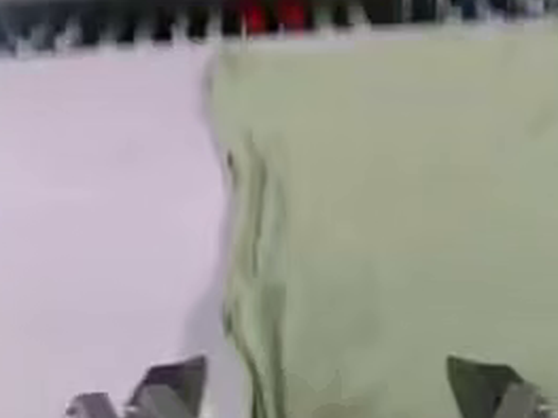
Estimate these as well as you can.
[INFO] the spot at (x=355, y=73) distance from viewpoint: 18.4 in.
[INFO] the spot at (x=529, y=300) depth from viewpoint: 11.8 in.
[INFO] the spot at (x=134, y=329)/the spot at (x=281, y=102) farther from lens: The spot at (x=281, y=102).
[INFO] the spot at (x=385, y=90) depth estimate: 17.6 in.
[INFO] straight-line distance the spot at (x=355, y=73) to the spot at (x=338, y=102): 1.6 in.
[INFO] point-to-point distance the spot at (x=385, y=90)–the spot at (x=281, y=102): 2.7 in.
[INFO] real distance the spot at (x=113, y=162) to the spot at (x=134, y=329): 5.1 in.
